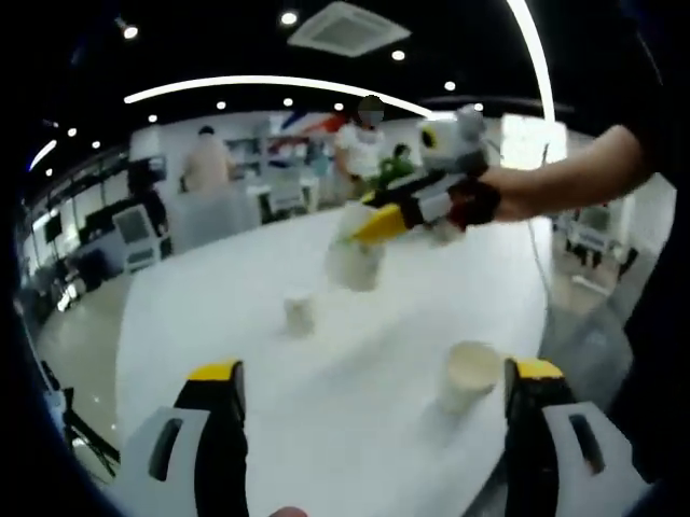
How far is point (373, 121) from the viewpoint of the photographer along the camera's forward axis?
1528 mm

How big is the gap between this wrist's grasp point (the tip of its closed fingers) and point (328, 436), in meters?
0.205

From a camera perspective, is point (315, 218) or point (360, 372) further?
point (315, 218)

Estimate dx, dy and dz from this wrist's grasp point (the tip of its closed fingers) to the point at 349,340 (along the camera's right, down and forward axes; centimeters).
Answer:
(-3.3, 8.6, 27.4)

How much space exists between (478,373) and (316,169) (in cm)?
502.3

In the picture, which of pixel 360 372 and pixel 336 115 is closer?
pixel 360 372

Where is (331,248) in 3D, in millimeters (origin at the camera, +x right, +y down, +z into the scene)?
(-40, -18, 237)

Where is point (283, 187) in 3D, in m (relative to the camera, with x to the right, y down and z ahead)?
(-1.113, -0.992, 2.685)

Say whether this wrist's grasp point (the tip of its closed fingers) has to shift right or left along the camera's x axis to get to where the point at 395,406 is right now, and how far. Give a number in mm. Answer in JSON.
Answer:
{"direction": "right", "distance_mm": 38}

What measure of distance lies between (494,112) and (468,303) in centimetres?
563.1

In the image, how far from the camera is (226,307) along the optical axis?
46.5cm

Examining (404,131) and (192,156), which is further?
(404,131)

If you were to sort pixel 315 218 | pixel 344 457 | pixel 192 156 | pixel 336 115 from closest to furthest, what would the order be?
1. pixel 344 457
2. pixel 315 218
3. pixel 192 156
4. pixel 336 115

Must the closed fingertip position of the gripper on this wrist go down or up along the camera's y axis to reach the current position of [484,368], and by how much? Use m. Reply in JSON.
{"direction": "down", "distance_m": 0.064}

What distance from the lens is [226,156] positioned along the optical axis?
178.7 centimetres

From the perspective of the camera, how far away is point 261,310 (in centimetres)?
46.6

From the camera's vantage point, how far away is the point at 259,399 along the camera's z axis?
0.270m

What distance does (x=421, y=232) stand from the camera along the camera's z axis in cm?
94.6

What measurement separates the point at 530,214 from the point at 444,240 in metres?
0.619

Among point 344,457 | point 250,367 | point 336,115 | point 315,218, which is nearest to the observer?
point 344,457

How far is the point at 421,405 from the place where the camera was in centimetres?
27.4

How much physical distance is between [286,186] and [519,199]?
9.635ft

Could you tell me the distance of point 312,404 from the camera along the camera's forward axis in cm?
27.5

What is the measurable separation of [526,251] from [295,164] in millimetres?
5204

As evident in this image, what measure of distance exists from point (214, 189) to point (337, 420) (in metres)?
1.098

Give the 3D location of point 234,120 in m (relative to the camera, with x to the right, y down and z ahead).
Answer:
(-2.956, -3.172, 3.618)

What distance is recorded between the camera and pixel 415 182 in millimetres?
278
